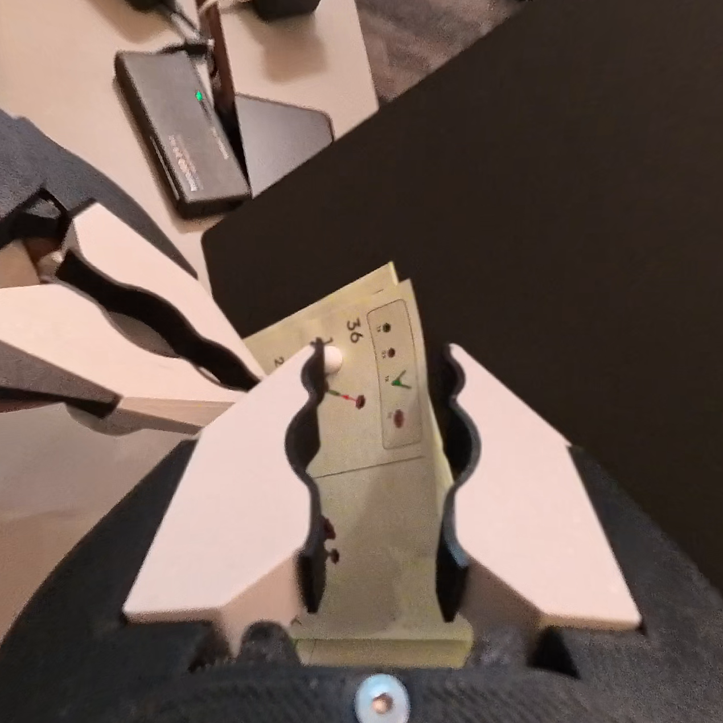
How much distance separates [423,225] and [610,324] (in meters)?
0.072

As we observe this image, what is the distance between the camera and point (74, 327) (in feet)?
0.458

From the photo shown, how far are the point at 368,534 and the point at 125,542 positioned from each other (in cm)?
11.3

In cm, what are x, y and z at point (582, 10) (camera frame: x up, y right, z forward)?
(9.6, 6.2, 12.9)

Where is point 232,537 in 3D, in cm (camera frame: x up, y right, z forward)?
(-2.8, -2.0, 7.3)

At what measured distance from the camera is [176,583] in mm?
66

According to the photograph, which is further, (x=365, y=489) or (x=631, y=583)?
(x=365, y=489)

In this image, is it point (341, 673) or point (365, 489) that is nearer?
point (341, 673)

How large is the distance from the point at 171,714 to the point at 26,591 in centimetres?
31.1

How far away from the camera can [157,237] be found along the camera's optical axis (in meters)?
0.176

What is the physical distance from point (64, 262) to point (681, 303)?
182 mm

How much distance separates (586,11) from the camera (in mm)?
129

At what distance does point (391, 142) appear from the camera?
0.175 meters

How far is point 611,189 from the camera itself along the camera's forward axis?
123mm

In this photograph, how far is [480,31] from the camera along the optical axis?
180.3 centimetres

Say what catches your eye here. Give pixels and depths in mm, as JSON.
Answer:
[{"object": "upright pale-green instruction booklet", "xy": [400, 409], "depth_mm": 167}]

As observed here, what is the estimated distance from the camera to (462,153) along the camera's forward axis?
0.508ft
